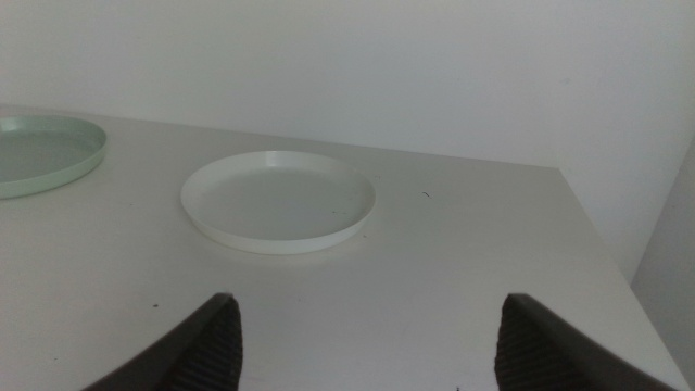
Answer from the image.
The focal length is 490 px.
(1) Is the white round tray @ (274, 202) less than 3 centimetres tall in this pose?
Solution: Yes.
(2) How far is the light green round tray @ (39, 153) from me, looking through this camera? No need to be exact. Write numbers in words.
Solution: Fifty-five centimetres.
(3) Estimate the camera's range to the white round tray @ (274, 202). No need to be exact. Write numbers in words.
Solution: Forty-nine centimetres.
